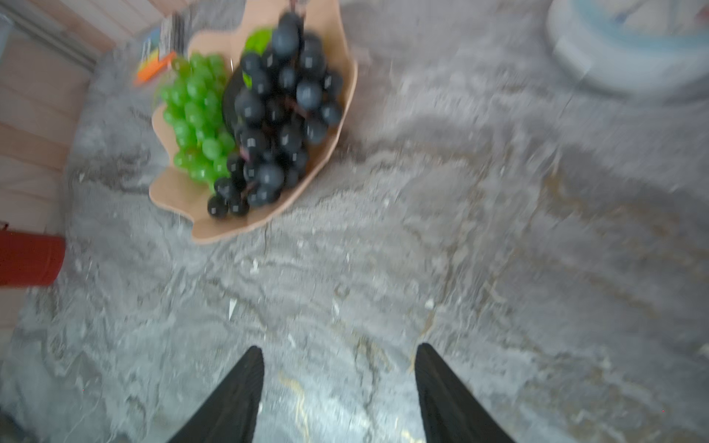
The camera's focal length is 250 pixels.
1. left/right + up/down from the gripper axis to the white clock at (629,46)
right: 178 millimeters, up: 108 millimeters
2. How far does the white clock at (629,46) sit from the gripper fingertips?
241 millimeters
